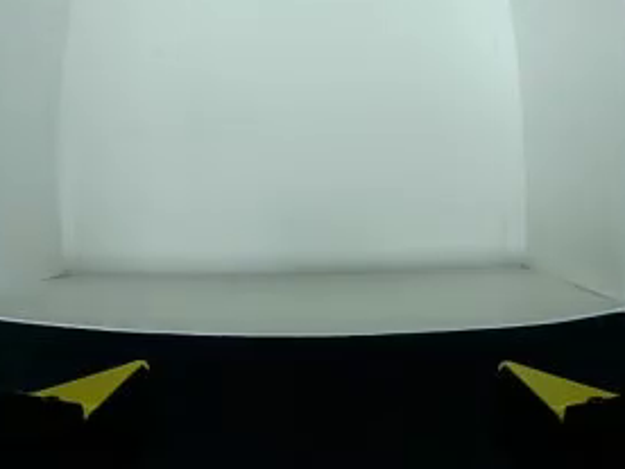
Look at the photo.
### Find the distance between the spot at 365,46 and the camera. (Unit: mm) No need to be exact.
Roughly 332 mm from the viewpoint.

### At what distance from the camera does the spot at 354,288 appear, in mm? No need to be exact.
It's roughly 299 mm from the lens.

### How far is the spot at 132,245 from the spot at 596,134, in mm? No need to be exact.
Roughly 328 mm.

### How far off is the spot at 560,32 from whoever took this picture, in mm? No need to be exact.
259 mm, roughly.

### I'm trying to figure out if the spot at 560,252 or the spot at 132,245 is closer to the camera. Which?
Closer: the spot at 560,252

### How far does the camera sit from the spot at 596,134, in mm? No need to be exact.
It's roughly 235 mm from the lens.

